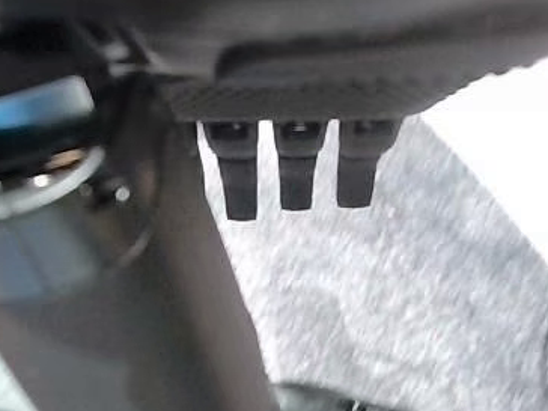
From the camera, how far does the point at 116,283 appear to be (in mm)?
60

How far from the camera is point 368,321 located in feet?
1.86

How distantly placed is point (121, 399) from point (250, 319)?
0.03 m

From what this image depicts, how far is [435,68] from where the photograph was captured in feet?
0.22

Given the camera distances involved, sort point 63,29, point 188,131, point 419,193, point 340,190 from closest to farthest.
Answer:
point 63,29 < point 188,131 < point 340,190 < point 419,193

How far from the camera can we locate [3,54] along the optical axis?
56 mm

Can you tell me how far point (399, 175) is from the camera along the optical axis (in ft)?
2.12

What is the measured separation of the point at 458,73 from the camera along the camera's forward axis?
69 millimetres

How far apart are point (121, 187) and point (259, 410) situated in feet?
0.18

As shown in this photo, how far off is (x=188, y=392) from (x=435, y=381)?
53.0 cm

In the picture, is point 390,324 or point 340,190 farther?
point 390,324

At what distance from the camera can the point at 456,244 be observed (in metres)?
0.60

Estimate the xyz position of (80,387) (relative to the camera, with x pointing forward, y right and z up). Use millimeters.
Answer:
(66, -30, -28)

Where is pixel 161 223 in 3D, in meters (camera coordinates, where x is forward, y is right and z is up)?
(0.064, -0.016, -0.003)

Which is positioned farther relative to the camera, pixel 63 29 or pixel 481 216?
pixel 481 216

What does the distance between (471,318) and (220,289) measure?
55.1cm

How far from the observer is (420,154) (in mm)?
657

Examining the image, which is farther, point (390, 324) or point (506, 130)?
point (506, 130)

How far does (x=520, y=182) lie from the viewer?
0.62m

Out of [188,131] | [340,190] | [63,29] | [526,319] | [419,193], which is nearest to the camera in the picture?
[63,29]

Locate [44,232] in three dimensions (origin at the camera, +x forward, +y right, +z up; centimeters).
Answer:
(5.4, -2.8, -0.3)

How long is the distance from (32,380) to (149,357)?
0.059 ft
